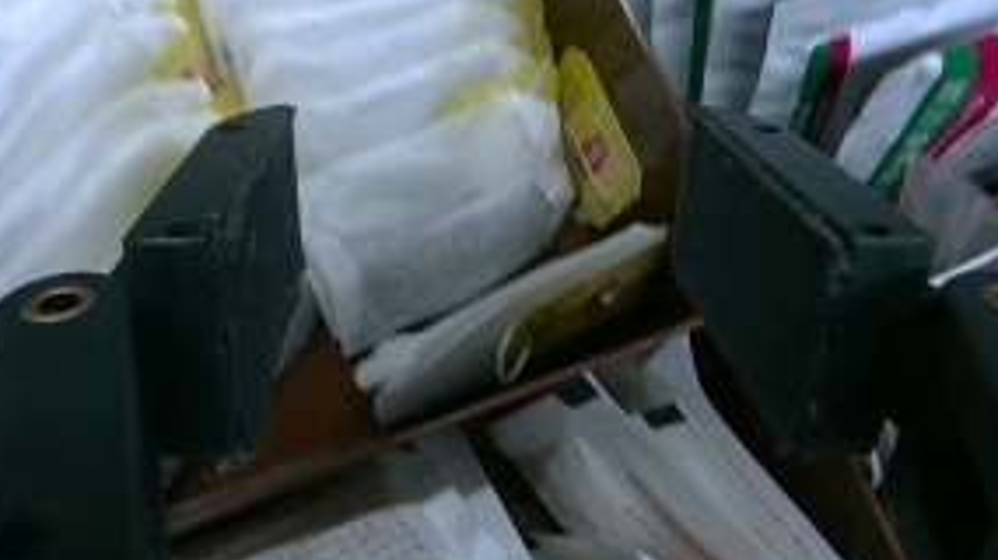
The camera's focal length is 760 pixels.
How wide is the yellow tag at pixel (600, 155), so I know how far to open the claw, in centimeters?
1.1
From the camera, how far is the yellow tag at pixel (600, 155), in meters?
0.148
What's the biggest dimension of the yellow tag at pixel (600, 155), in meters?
0.034
